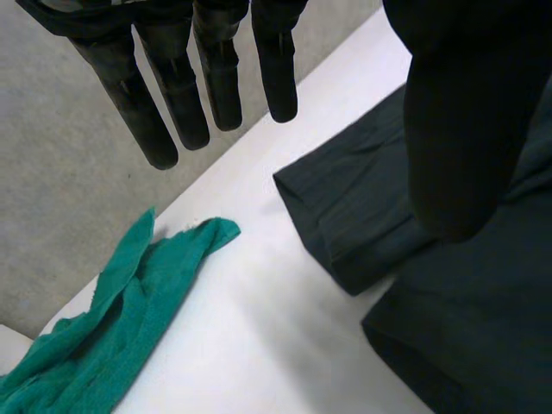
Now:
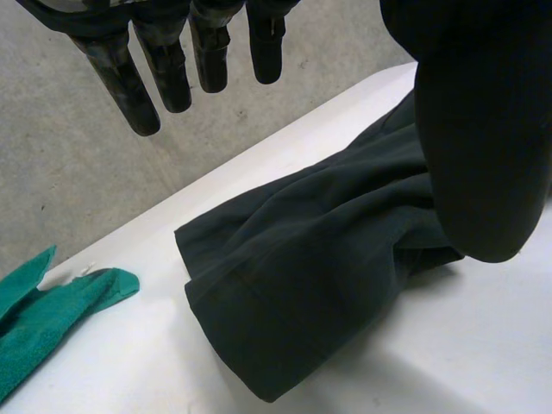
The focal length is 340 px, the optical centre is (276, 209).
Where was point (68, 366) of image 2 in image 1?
[209, 292]
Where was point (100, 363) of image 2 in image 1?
[234, 287]
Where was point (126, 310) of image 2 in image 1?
[237, 248]
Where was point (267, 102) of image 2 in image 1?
[303, 37]
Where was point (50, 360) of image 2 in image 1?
[191, 290]
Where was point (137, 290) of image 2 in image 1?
[239, 232]
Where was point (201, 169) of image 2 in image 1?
[252, 117]
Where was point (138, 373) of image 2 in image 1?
[269, 289]
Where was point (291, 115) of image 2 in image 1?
[327, 46]
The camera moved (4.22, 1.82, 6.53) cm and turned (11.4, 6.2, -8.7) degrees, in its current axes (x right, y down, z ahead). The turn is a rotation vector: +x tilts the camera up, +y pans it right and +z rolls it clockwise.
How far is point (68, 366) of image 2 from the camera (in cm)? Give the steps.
In image 1: (209, 292)
Lens distortion: small
With the camera's turn undone = (209, 292) rotated by (-11.4, -6.2, 8.7) degrees = (145, 356)
Disparity in x = 145 - 68 = 77 px
Pixels from centre = 145 - 276 = -131 px
Depth = (focal length * move right - pixels from centre * move ahead) / disparity = (340 * 4.22 - (-131) * 6.53) / 77 = (1434.8 - (-855.43)) / 77 = 2290.23 / 77 = 29.7 cm
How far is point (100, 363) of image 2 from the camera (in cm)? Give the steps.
In image 1: (234, 287)
Lens distortion: small
With the camera's turn undone = (234, 287) rotated by (-11.4, -6.2, 8.7) degrees = (174, 354)
Disparity in x = 174 - 100 = 74 px
Pixels from centre = 174 - 276 = -102 px
Depth = (focal length * move right - pixels from centre * move ahead) / disparity = (340 * 4.22 - (-102) * 6.53) / 74 = (1434.8 - (-666.06)) / 74 = 2100.86 / 74 = 28.4 cm
